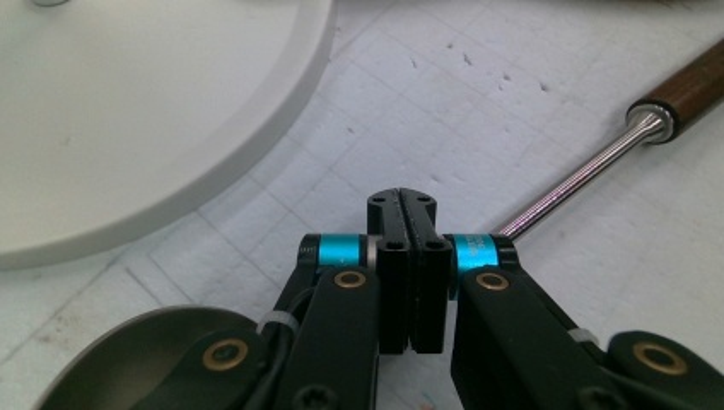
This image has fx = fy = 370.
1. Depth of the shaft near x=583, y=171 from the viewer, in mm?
123 mm
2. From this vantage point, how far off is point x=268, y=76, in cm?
12.5 cm
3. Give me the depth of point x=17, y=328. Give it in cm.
10.4 cm
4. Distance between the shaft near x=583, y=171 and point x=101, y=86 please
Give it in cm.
16.4 cm
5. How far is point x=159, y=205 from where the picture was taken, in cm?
10.9 cm
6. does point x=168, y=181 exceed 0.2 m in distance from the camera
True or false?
false
